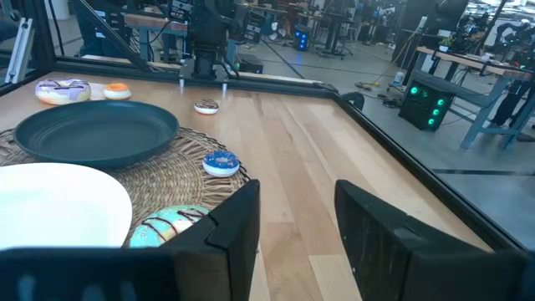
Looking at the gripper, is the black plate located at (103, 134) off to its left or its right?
left
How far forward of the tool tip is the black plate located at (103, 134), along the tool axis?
0.281 m
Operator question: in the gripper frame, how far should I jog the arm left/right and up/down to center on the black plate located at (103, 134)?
0.247 m to the left, 0.059 m down
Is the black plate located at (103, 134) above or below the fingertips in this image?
above
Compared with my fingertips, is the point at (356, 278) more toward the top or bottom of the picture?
bottom
